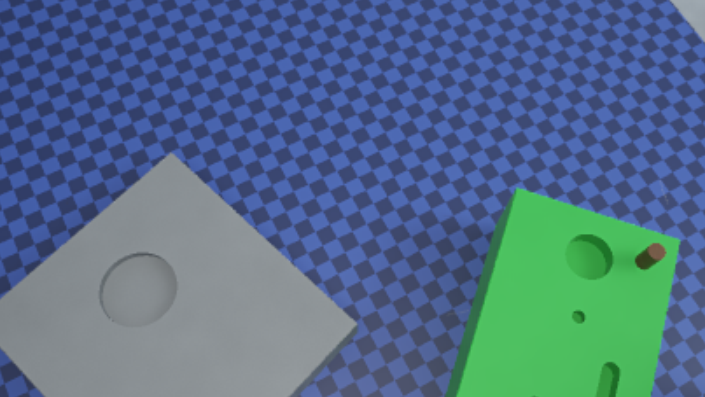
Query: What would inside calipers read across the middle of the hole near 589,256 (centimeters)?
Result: 2 centimeters
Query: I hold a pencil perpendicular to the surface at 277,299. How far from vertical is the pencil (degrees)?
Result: 0 degrees
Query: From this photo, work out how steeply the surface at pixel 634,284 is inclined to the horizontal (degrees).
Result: 0 degrees
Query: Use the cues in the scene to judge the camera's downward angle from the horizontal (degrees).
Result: 68 degrees
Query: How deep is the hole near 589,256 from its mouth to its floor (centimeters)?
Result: 1 centimeter
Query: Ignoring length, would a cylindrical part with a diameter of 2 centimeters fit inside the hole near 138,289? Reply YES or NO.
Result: YES
